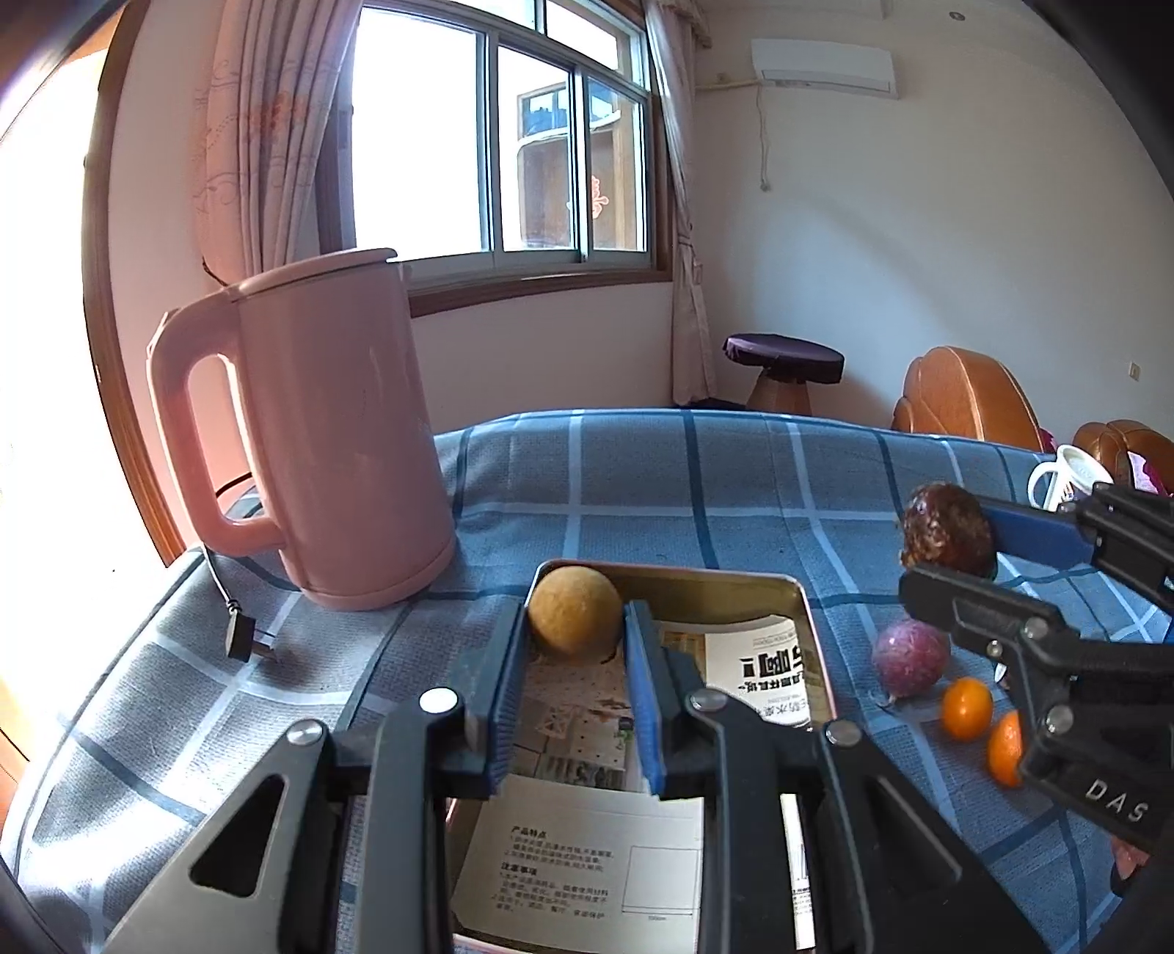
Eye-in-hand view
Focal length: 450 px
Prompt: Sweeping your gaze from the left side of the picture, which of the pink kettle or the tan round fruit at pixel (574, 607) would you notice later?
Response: the tan round fruit

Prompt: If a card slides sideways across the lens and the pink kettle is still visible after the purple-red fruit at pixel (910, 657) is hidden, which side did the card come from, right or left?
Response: right

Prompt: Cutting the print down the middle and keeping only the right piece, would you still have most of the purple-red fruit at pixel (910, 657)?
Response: yes

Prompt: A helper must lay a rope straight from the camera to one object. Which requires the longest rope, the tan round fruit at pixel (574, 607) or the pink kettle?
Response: the pink kettle

